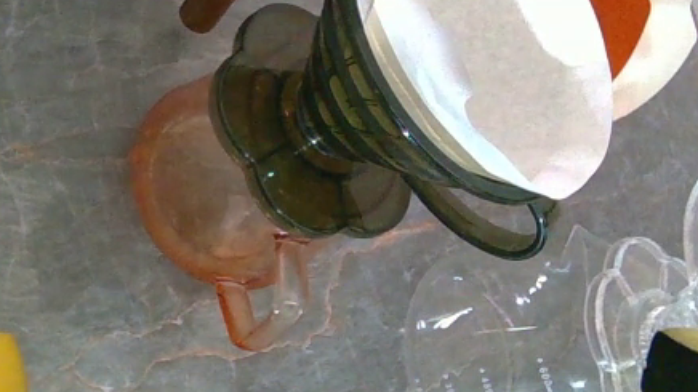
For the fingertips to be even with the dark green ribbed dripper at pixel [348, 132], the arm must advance 10.2 cm.
